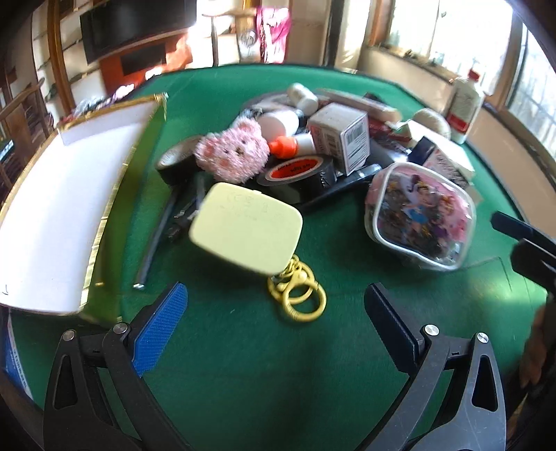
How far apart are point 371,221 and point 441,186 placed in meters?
0.062

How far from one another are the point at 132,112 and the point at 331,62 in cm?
187.8

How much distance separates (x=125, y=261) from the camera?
0.135 m

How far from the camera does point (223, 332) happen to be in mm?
114

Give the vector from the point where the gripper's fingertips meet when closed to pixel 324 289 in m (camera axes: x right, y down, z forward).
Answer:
(0.033, 0.006, 0.004)

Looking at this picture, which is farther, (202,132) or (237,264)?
(202,132)

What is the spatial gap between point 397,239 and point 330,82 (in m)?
0.474

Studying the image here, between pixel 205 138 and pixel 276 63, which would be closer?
pixel 205 138

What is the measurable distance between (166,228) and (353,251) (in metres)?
0.145

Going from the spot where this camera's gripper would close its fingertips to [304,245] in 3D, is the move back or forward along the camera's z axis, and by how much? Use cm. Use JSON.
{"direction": "forward", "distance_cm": 2.3}

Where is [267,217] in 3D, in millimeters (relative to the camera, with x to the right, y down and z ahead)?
(-5, -6, 121)

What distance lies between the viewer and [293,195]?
0.491ft

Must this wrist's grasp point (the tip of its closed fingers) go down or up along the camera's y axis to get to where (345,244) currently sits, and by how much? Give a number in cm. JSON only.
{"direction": "up", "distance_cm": 2.2}

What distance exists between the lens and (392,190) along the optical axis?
131 mm

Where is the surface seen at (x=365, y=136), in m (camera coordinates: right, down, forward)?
(0.074, -0.074, 0.154)

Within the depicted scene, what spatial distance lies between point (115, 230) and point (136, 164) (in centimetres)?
7.6

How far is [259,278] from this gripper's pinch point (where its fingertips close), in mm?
12

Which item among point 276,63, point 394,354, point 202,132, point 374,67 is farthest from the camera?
point 374,67

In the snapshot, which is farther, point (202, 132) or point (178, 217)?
point (202, 132)

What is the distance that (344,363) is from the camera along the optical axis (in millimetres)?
105

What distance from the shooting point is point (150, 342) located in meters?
0.067

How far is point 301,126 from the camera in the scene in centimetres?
23.0

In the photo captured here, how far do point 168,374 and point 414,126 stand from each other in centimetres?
35.3

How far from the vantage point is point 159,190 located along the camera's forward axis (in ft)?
0.592

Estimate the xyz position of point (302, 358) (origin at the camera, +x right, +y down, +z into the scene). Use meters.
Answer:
(0.016, 0.077, 0.107)

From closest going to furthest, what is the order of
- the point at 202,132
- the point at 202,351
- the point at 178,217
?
the point at 202,351 < the point at 178,217 < the point at 202,132

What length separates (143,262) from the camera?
0.429ft
